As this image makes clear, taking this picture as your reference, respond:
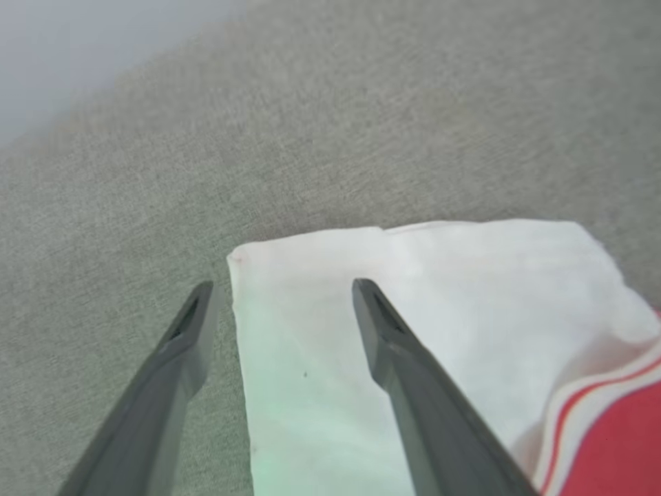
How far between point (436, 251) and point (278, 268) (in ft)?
0.23

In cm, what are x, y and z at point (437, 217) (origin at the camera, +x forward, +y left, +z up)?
(15.5, -4.6, 1.4)

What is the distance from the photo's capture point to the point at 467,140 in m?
0.16

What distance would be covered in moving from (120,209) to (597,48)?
249mm

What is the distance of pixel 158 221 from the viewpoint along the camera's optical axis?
0.520 feet

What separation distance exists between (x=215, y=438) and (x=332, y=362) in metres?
0.06

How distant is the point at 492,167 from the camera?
0.16 m

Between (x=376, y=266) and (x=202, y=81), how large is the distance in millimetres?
135

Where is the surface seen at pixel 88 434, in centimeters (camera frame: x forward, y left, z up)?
(14.7, 11.6, -9.0)

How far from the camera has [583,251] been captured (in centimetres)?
15.1

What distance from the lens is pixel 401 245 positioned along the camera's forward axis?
153 millimetres

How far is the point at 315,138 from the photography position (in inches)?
6.41

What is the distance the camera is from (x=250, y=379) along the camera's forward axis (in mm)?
149

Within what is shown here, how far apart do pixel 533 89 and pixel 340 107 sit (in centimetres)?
9.1

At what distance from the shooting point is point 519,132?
0.16m

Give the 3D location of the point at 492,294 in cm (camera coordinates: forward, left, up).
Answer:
(15.2, -6.7, -2.0)

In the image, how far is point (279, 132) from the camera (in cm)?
16.4

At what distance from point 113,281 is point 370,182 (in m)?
0.13
